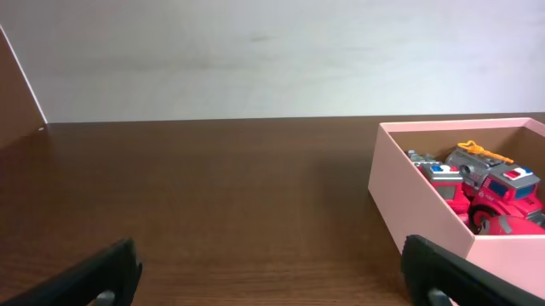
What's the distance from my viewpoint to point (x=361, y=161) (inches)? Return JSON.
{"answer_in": 17.8}

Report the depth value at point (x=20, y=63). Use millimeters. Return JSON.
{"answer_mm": 586}

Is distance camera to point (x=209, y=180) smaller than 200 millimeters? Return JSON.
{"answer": false}

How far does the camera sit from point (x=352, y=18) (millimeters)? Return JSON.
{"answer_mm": 525}

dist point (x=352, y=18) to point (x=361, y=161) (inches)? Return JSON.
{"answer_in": 11.0}

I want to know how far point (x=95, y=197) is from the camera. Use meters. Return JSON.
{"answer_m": 0.397}

